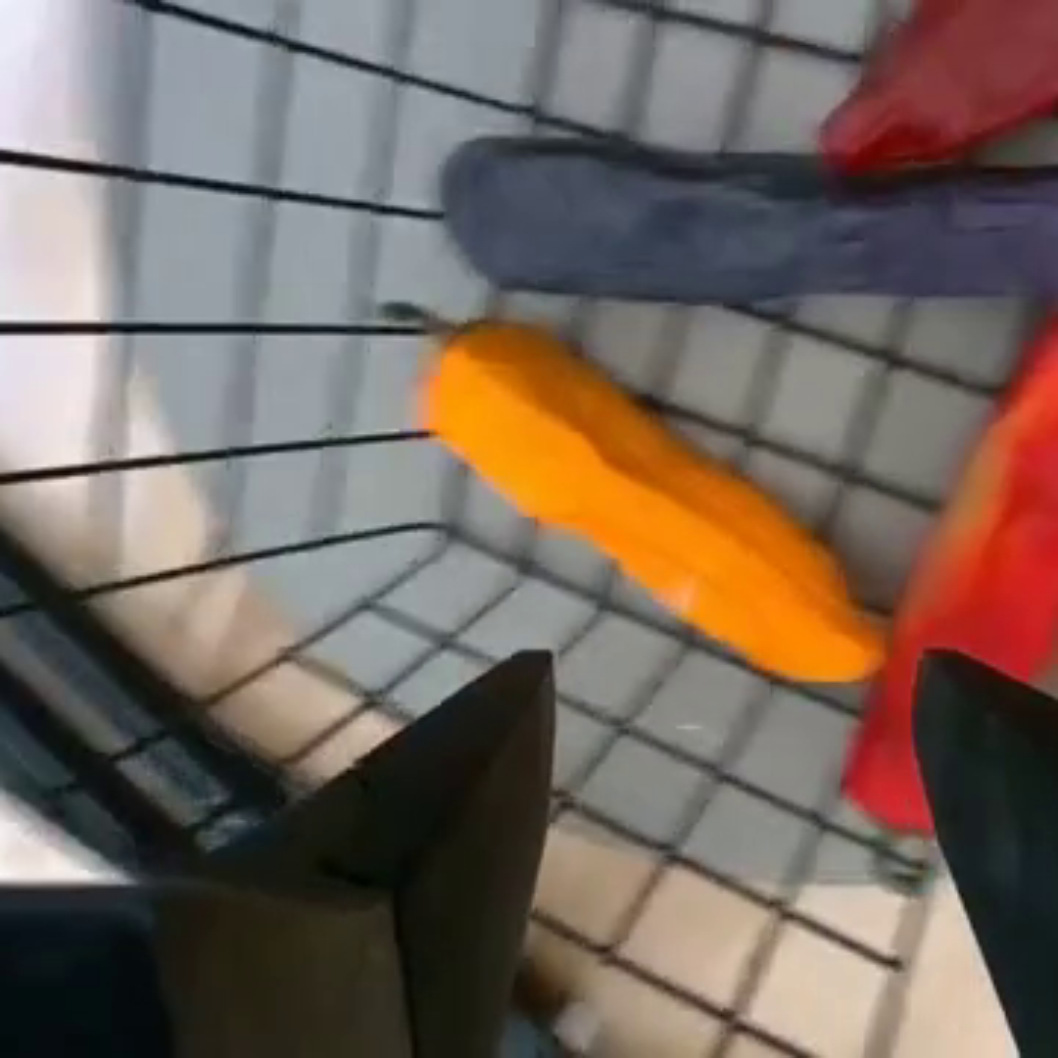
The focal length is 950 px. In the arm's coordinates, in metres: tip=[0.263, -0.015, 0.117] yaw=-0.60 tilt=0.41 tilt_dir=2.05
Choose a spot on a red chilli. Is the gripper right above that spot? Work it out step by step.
Red chilli: pixel (1027, 530)
Going straight down, the gripper lands at: (888, 526)
Gap right in the picture ~ 0.034 m
Gap up in the picture ~ 0.005 m
Picture right, in the arm's axes = (cos(yaw), sin(yaw)) = (cos(-0.60), sin(-0.60)) = (0.825, -0.565)
Picture up, in the arm's axes = (-sin(yaw), cos(yaw)) = (0.565, 0.825)
Move = gap right * picture right + gap up * picture up = 0.034 * (0.825, -0.565) + 0.005 * (0.565, 0.825) = (0.031, -0.015) m
Goal = tip + move = (0.263, -0.015) + (0.031, -0.015) = (0.294, -0.030) m
Length of the move = sqrt(0.031**2 + (-0.015)**2) = 0.034 m
Lined up (within 0.02 m)? 0.034 >= 0.02, so no
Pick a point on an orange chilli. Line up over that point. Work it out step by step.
Orange chilli: pixel (645, 504)
Going straight down, the gripper lands at: (888, 526)
Gap right in the picture ~ -0.056 m
Gap up in the picture ~ 0.008 m
Picture right, in the arm's axes = (cos(yaw), sin(yaw)) = (cos(-0.60), sin(-0.60)) = (0.825, -0.565)
Picture up, in the arm's axes = (-sin(yaw), cos(yaw)) = (0.565, 0.825)
Move = gap right * picture right + gap up * picture up = -0.056 * (0.825, -0.565) + 0.008 * (0.565, 0.825) = (-0.042, 0.038) m
Goal = tip + move = (0.263, -0.015) + (-0.042, 0.038) = (0.221, 0.023) m
Length of the move = sqrt((-0.042)**2 + 0.038**2) = 0.057 m
Lined up before moving (within 0.02 m)? 0.057 >= 0.02, so no
